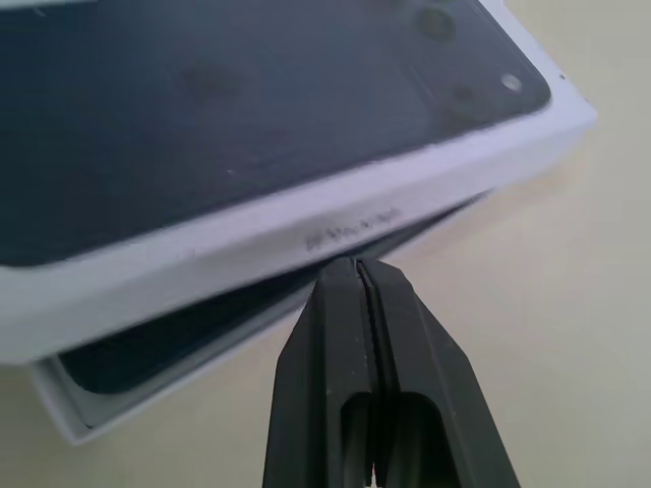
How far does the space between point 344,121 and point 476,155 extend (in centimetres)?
4.1

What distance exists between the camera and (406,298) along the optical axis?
0.074 metres

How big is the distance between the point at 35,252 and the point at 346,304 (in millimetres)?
65

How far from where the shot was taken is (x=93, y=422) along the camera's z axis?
0.110m

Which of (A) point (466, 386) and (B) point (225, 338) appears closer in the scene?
(A) point (466, 386)

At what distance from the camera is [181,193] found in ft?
0.308

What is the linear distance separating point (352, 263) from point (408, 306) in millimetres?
19

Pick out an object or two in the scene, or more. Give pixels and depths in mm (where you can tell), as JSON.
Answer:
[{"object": "dark phone", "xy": [168, 345]}, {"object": "white box", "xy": [63, 411], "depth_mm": 110}]

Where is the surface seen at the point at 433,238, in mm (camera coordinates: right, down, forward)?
(44, -2, 157)

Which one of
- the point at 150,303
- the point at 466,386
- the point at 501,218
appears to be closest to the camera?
the point at 466,386

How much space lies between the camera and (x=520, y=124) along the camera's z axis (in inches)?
5.14

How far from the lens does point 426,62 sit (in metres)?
0.129

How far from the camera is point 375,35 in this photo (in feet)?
0.426

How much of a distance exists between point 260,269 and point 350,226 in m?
0.028

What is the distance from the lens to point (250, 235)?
0.097 meters

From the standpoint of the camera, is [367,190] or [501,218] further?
[501,218]

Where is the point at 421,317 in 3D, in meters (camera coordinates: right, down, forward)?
(0.018, 0.013, 0.071)

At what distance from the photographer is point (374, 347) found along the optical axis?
0.067 m
